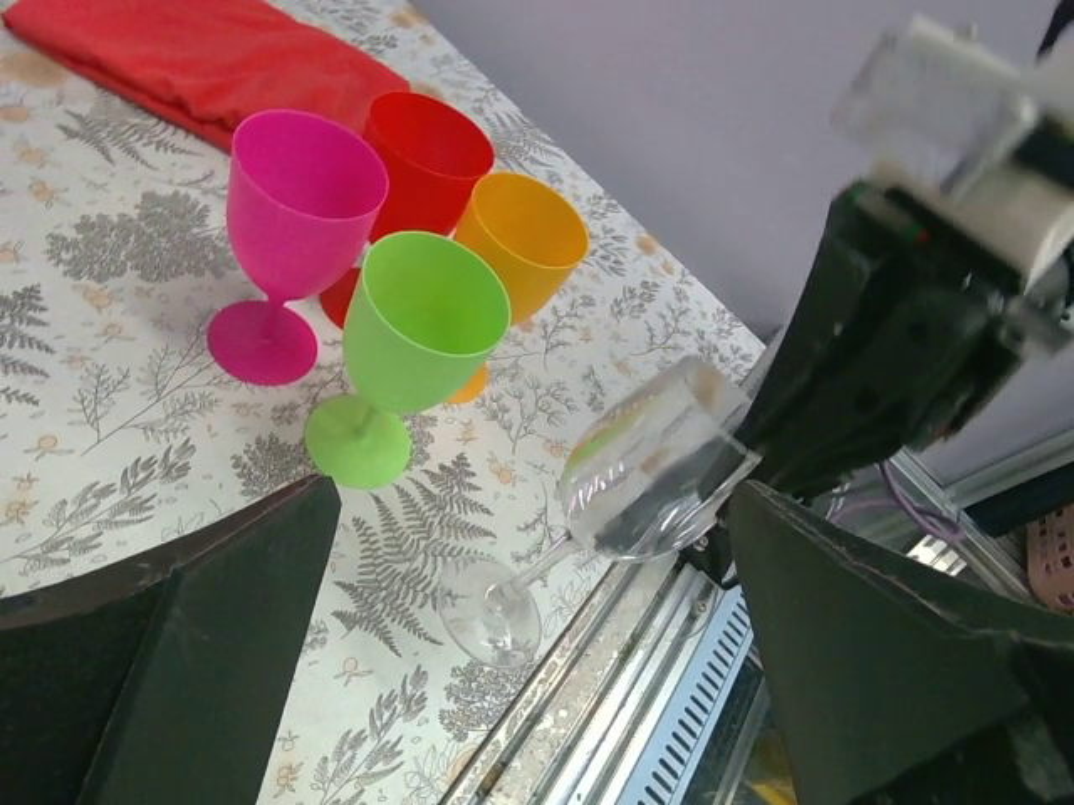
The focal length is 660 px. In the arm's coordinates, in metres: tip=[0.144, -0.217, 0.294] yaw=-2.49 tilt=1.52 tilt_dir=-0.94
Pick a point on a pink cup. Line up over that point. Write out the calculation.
Pink cup: at (307, 192)
Spot straight below the gripper: (289, 723)
Offset right in the image ≈ -0.073 m (measured parallel to the ground, though from here the point appears right of the landing spot)
Offset up in the image ≈ 0.271 m
Image right, in the arm's axes = (cos(yaw), sin(yaw)) = (cos(-2.49), sin(-2.49)) = (-0.795, -0.606)
Image up, in the arm's axes = (-sin(yaw), cos(yaw)) = (0.606, -0.795)
Move = offset right × image right + offset up × image up = -0.073 × (-0.795, -0.606) + 0.271 × (0.606, -0.795) = (0.222, -0.171) m
New position = tip + move = (0.144, -0.217) + (0.222, -0.171) = (0.366, -0.388) m
Length of the move = √(0.222² + (-0.171)²) = 0.280 m
Lined up before moving (within 0.02 m)? 0.280 ≥ 0.02, so no
